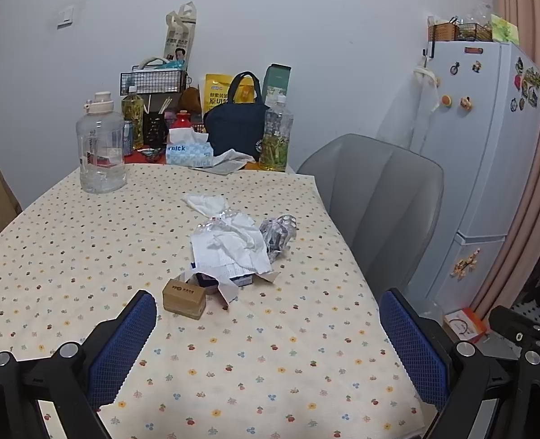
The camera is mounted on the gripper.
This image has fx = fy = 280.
The loose heap mid-table seen at 41,286 appears at a camera distance of 28 cm.
As the crow flies, point 429,209 to the loose heap mid-table seen at 41,286 is 79 cm.
Seen from the camera, point 77,334 lies at a depth of 24 cm.
The z-distance from the camera to point 429,209 is 60 cm.
From the lens, point 377,101 is about 120 cm away.
In camera coordinates, the small brown box seen at 184,298 has a depth of 29 cm.
